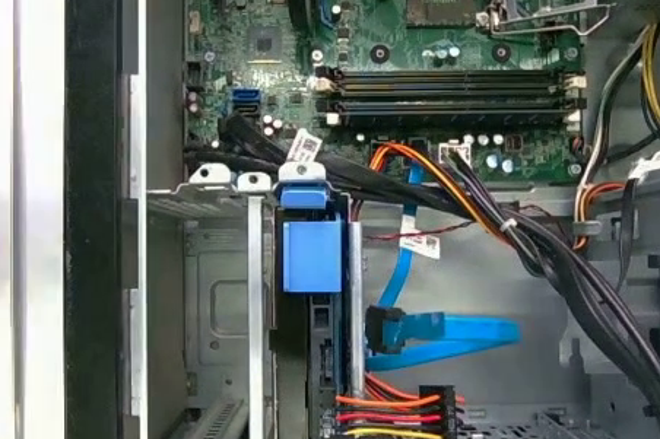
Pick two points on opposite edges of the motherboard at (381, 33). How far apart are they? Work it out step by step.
True size ≈ 24.3 cm
Edges: (187, 33), (581, 33)
Size in the image = 581 − 187 = 394 px
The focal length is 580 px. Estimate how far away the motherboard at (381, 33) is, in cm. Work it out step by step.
Depth = focal length × true size / size in the image = 580 × 24.3 / 394 = 35.8 cm
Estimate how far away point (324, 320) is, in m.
0.22
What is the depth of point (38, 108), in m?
0.38
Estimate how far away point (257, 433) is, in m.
0.22
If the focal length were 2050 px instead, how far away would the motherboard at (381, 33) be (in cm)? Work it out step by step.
Depth = focal length × true size / size in the image = 2050 × 24.3 / 394 = 126.4 cm
